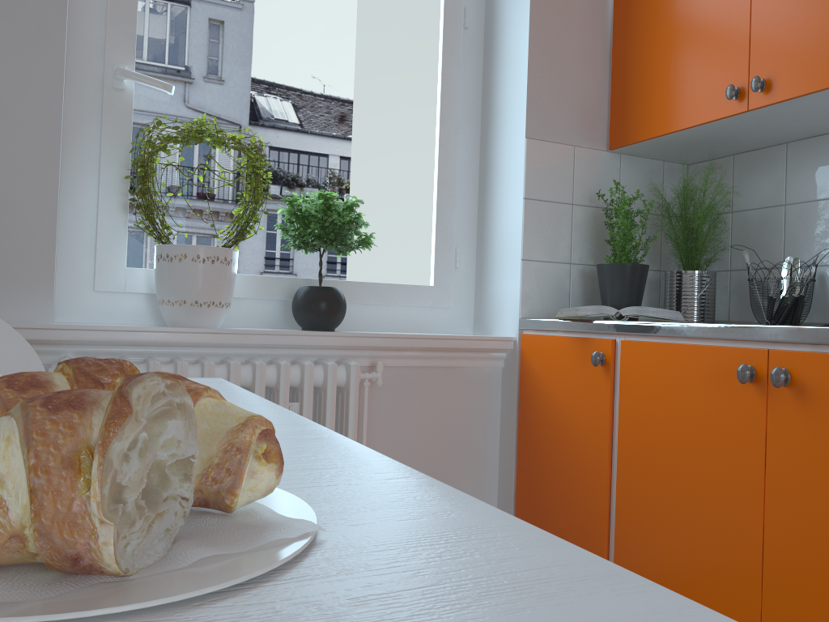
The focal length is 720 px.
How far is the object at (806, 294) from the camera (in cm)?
198.5
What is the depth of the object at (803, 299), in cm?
195.4
